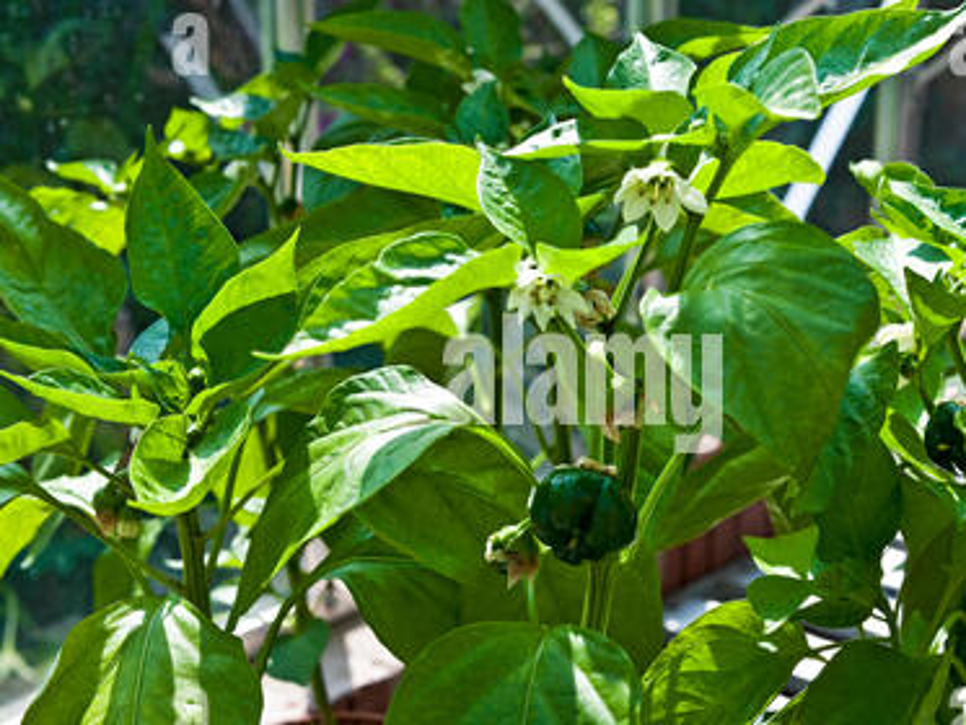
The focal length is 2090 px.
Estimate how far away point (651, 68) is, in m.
0.864
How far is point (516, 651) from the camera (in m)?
0.813
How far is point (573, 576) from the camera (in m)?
0.927
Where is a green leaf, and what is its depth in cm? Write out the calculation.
Pixel: (773, 332)
Opposite edges: (744, 229), (809, 469)
Size in the image = √((809 - 744)² + (469 - 229)²) = 249 px
Real size ≈ 8.9 cm
Distance = focal length · real size / size in the image = 2090 · 8.9 / 249 = 74.7 cm
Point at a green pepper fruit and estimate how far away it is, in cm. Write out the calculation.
Pixel: (581, 513)
Opposite edges: (532, 495), (633, 532)
Size in the image = √((633 - 532)² + (532 - 495)²) = 108 px
Real size ≈ 4.0 cm
Distance = focal length · real size / size in the image = 2090 · 4.0 / 108 = 77.4 cm
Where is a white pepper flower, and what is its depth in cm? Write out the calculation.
Pixel: (659, 195)
Opposite edges: (620, 190), (705, 200)
Size in the image = √((705 - 620)² + (200 - 190)²) = 86 px
Real size ≈ 3.4 cm
Distance = focal length · real size / size in the image = 2090 · 3.4 / 86 = 82.6 cm
